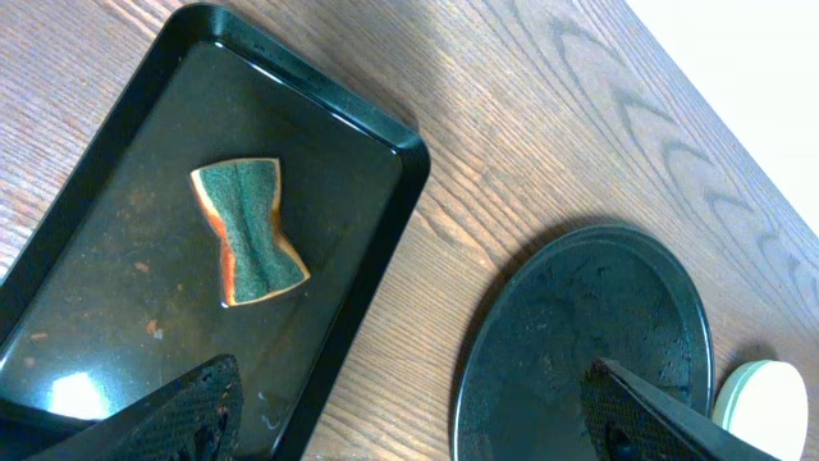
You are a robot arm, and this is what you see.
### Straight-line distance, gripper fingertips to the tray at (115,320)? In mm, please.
roughly 244 mm

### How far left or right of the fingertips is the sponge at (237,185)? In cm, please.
Roughly 11.0 cm left for the sponge at (237,185).

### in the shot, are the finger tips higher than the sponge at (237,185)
Nope.

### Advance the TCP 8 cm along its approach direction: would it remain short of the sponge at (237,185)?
Yep.

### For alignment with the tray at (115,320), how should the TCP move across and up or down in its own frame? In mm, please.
You'd move 183 mm left and 90 mm down.

